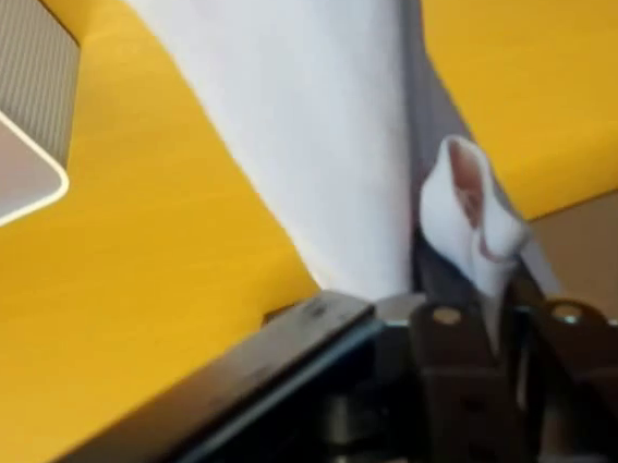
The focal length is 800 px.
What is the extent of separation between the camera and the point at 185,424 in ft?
0.333

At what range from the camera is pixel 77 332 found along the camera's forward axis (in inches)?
40.29

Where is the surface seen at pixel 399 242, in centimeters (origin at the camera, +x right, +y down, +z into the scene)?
(1.9, 0.2, 16.9)

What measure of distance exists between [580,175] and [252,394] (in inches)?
30.96

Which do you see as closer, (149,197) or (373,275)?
(373,275)

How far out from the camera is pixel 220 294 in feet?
3.191

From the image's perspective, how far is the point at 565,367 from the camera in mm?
118

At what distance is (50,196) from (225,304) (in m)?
0.402

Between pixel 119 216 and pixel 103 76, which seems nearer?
pixel 103 76

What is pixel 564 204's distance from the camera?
866 millimetres

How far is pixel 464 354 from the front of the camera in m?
0.115

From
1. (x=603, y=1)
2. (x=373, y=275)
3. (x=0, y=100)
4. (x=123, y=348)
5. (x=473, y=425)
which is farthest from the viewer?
(x=123, y=348)

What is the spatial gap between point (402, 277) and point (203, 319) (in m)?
0.874

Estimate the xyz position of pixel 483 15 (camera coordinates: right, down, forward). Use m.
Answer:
(0.150, -0.186, 0.680)

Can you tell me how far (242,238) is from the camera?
892 millimetres

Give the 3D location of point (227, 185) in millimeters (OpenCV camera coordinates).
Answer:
(-84, -48, 828)

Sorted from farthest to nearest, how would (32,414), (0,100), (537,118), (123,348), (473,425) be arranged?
(32,414) > (123,348) > (537,118) > (0,100) > (473,425)

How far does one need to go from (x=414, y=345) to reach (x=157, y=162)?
707 mm

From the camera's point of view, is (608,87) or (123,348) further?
(123,348)

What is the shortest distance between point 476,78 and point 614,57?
0.126 meters

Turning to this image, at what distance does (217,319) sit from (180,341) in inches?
2.67

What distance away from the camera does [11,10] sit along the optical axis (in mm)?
609

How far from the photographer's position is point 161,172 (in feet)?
2.663
